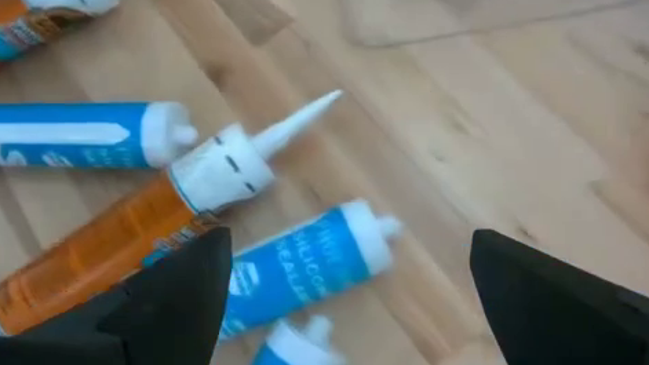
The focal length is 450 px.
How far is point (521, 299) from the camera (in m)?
0.085
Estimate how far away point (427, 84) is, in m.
0.332
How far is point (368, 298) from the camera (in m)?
0.297
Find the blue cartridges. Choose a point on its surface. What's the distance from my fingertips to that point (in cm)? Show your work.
Where the fingertips would meet: pixel (352, 242), depth ~ 10.9 cm
Blue cartridges: pixel (301, 259), depth ~ 26.3 cm
Ahead = object depth - fingertip depth = 26.3 - 10.9 = 15.4 cm
Right of the fingertips ~ -1.5 cm
Down from the fingertips ~ 3.6 cm
Straight-line distance = sqrt(ahead**2 + right**2 + down**2) = sqrt(15.4**2 + (-1.5)**2 + 3.6**2) = 15.9 cm
